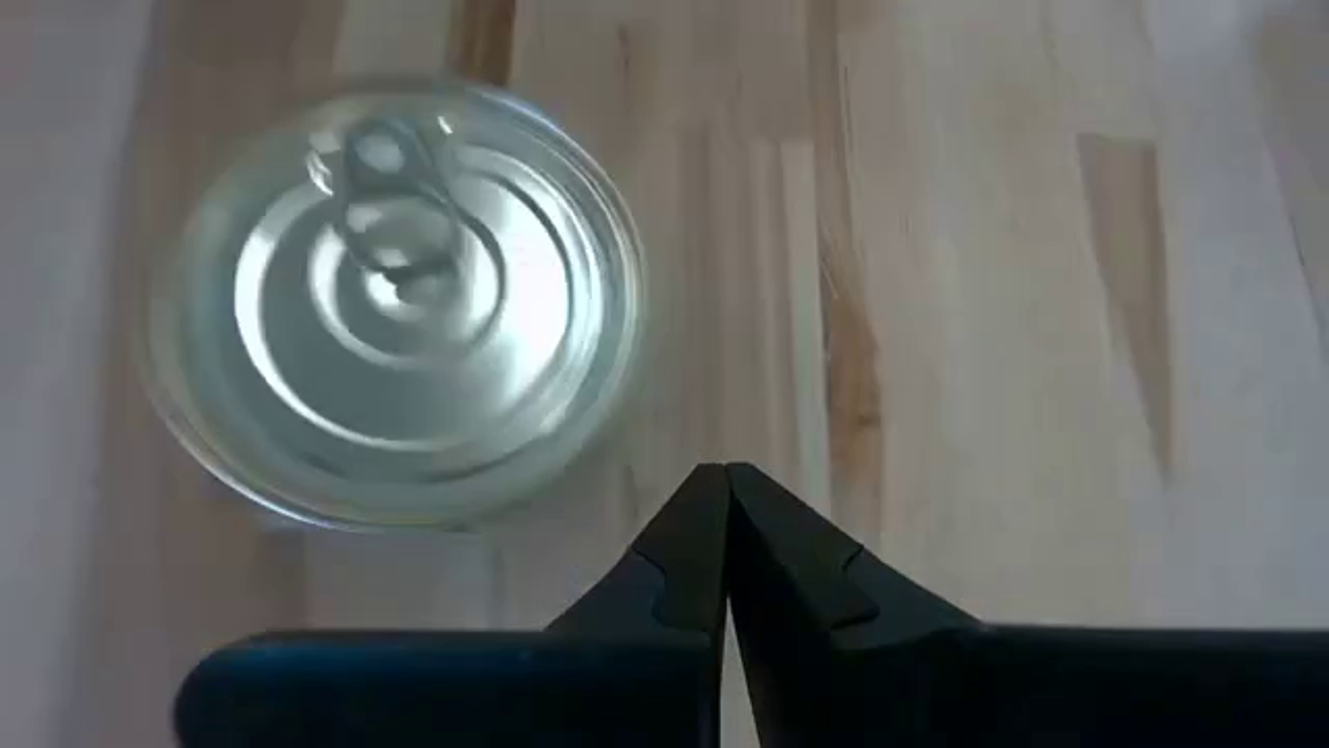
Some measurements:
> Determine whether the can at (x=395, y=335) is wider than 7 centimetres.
Yes.
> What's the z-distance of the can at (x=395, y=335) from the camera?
About 160 millimetres.
